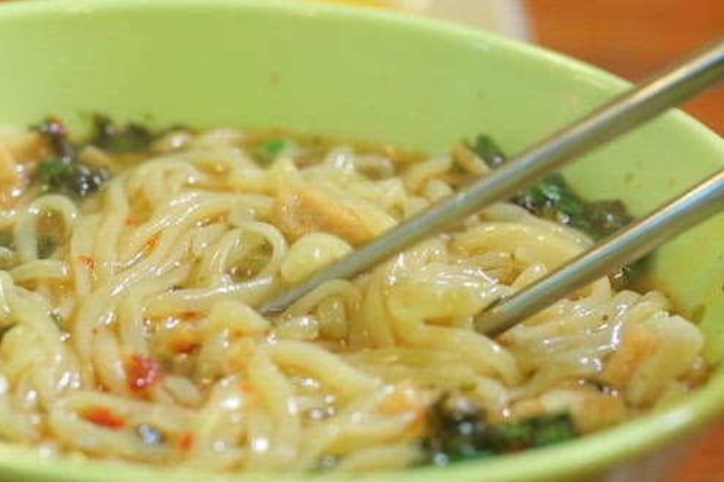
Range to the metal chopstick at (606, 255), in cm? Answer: 29.5 cm
